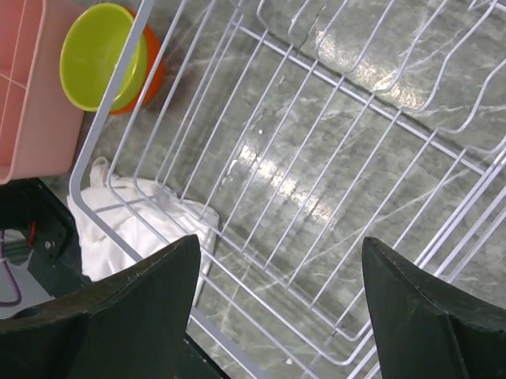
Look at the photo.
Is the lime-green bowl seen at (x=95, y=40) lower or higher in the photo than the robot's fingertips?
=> In the photo, the lime-green bowl seen at (x=95, y=40) appears higher than the robot's fingertips.
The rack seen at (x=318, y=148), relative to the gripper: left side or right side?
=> The lateral correction needed for the rack seen at (x=318, y=148) is to the right.
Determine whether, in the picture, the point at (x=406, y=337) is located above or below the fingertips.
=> In the picture, the point at (x=406, y=337) is below the fingertips.
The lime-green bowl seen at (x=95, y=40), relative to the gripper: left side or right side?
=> The lateral correction needed for the lime-green bowl seen at (x=95, y=40) is to the left.
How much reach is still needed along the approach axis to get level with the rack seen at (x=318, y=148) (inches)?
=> Along the tool axis, the rack seen at (x=318, y=148) sits beyond the tool tip by 7.6 inches.
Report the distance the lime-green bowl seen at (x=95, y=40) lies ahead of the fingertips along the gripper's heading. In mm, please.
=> In the gripper's forward direction, the gap from the tips to the lime-green bowl seen at (x=95, y=40) measures 316 millimeters.
